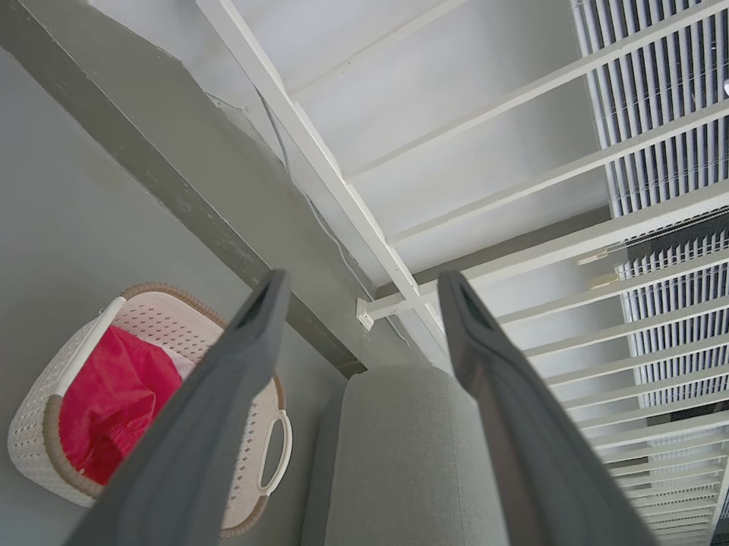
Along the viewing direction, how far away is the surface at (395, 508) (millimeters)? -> 557 mm.
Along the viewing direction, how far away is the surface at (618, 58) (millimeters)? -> 644 mm.
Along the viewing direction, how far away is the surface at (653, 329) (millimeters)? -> 1067 mm.
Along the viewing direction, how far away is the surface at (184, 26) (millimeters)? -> 641 mm.
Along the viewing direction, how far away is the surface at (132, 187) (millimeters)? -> 596 mm.
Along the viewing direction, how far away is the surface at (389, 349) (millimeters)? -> 1169 mm.
